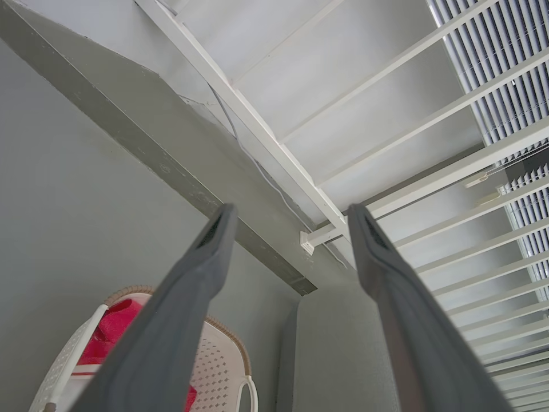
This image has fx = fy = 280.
**which one closer to camera, pixel (129,63) or pixel (221,249)?**
pixel (221,249)

**Estimate the distance from the camera to pixel (223,153). Measure in cm. Roughly is fine. Write numbers in words.**
ninety centimetres

**How much is the distance from pixel (223,153) to pixel (129,63) (cm)? Roughly is fine. Write numbers in words.**
thirty-five centimetres

